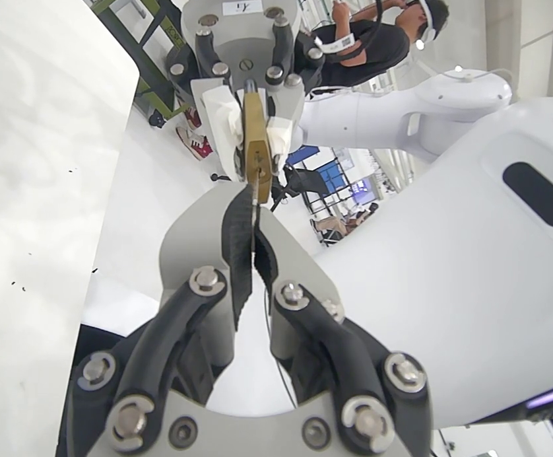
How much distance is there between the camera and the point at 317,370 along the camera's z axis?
0.079 meters

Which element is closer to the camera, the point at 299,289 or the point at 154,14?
the point at 299,289

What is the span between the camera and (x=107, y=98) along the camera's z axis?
46.9cm

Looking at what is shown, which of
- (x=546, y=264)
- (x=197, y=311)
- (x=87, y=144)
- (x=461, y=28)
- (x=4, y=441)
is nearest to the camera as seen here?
(x=197, y=311)

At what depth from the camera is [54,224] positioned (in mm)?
299

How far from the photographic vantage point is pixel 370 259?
1.070ft

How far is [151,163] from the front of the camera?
1739 millimetres

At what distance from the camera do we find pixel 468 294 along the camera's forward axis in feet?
0.850

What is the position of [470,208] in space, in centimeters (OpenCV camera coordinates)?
(17.1, -1.8, 28.3)

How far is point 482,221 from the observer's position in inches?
10.67

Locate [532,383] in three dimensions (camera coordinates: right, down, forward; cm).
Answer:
(19.1, 11.5, 23.8)

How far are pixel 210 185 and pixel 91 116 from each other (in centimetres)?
203.2

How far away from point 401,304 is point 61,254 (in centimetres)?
32.3

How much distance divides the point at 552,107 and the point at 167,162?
6.273ft

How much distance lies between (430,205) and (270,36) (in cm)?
22.6

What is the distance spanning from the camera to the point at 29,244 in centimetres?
26.6

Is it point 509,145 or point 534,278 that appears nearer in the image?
point 534,278

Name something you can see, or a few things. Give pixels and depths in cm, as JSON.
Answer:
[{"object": "lock", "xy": [256, 150], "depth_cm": 13.7}]
